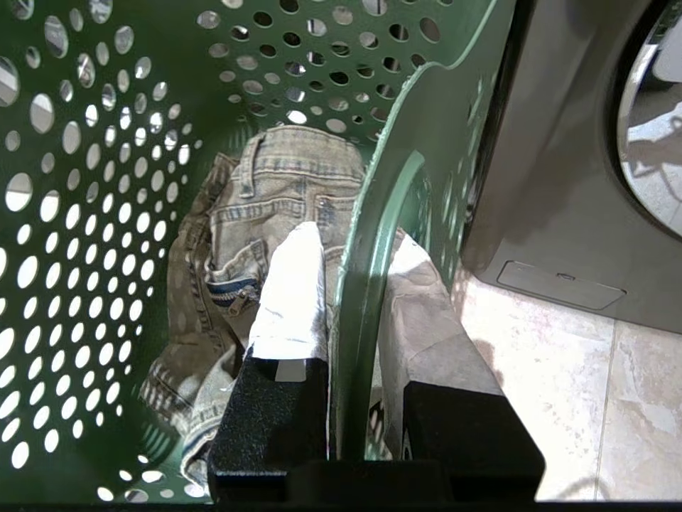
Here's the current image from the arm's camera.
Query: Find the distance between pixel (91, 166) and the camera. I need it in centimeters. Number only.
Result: 23.4
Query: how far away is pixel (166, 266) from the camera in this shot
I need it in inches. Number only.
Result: 13.2
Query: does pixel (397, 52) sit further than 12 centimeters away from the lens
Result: yes
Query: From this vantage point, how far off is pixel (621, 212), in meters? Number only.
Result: 0.483
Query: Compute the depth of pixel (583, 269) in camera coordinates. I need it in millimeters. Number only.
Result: 632
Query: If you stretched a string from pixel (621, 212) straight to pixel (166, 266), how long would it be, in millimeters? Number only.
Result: 445
